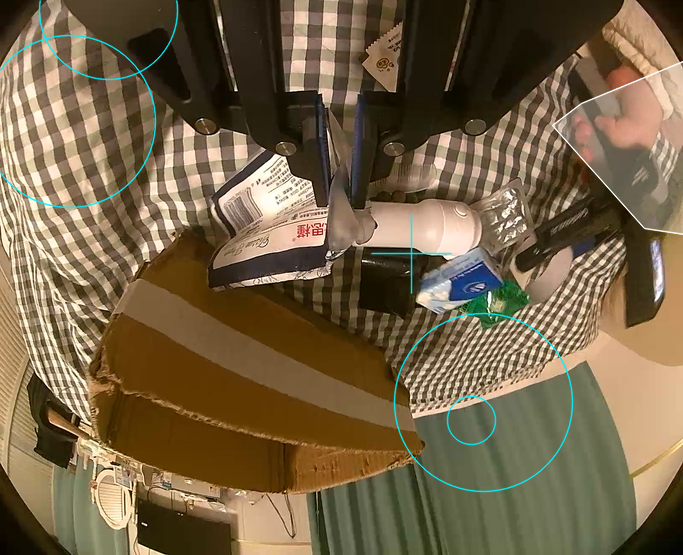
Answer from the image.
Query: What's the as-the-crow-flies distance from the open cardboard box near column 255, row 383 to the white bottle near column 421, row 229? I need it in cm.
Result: 14.7
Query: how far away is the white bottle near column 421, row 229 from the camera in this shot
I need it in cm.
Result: 17.6
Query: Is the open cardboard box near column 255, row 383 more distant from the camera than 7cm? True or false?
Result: true
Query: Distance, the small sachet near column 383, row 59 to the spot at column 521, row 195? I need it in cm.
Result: 18.1
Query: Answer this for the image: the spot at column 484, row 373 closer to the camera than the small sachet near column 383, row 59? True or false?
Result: false
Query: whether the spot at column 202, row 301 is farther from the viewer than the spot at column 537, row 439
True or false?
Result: false
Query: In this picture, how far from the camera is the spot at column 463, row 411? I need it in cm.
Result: 131.9
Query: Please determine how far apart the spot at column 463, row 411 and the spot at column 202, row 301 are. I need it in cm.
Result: 167.0
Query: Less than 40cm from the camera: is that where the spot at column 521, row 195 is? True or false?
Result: true
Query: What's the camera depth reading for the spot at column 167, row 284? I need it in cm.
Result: 13.9
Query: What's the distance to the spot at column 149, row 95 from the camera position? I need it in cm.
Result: 10.1
